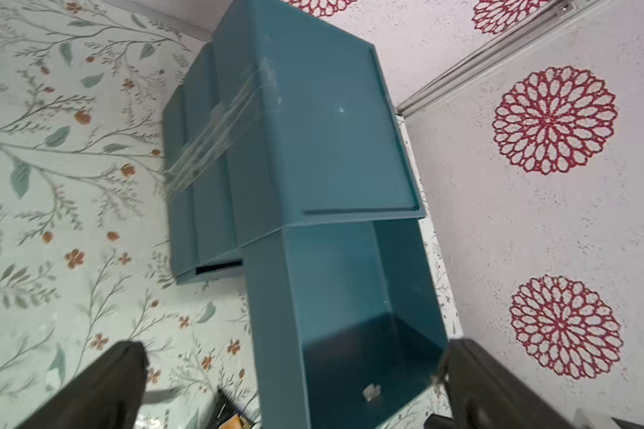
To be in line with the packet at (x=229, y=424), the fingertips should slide 3.1 in to the left.
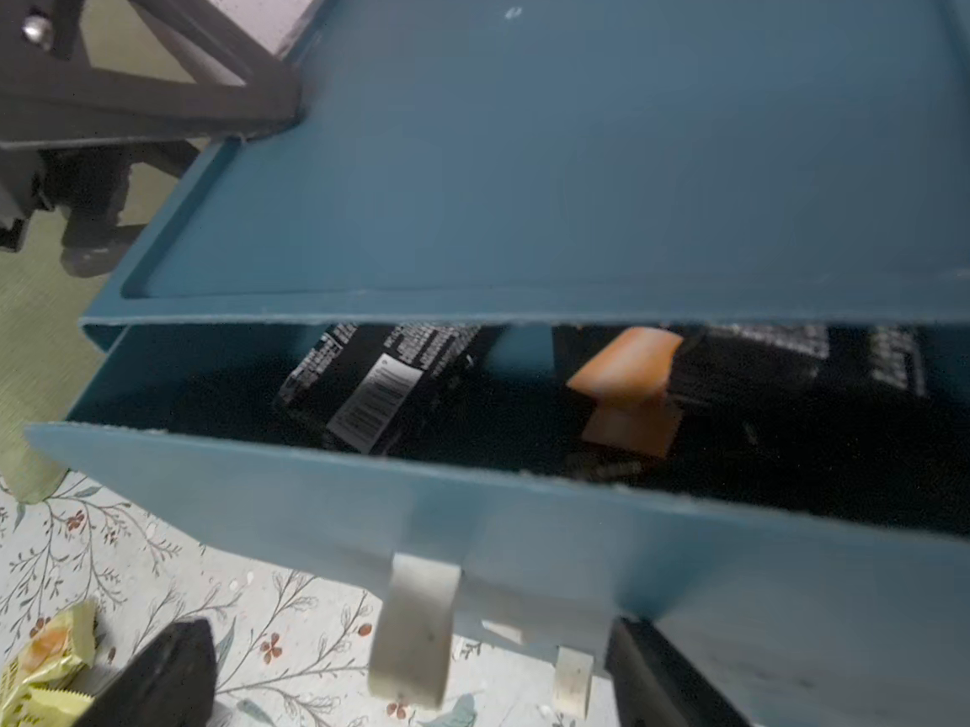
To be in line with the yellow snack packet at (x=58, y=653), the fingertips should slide 8.6 in to the left.
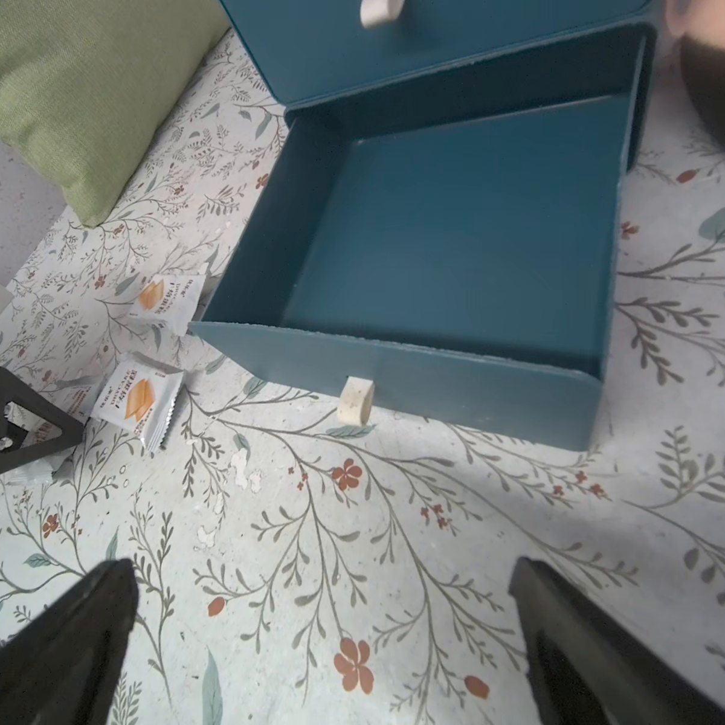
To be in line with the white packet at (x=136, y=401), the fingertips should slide 5.4 in to the left.
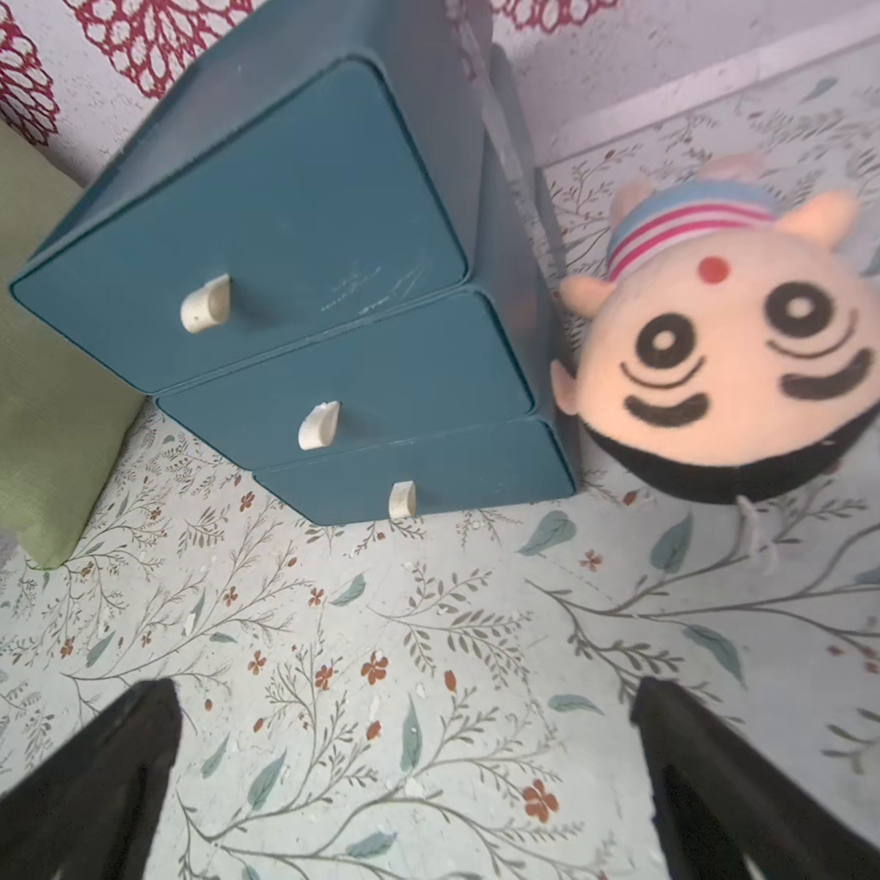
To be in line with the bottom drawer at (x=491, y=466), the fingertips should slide 1.7 in to the right.
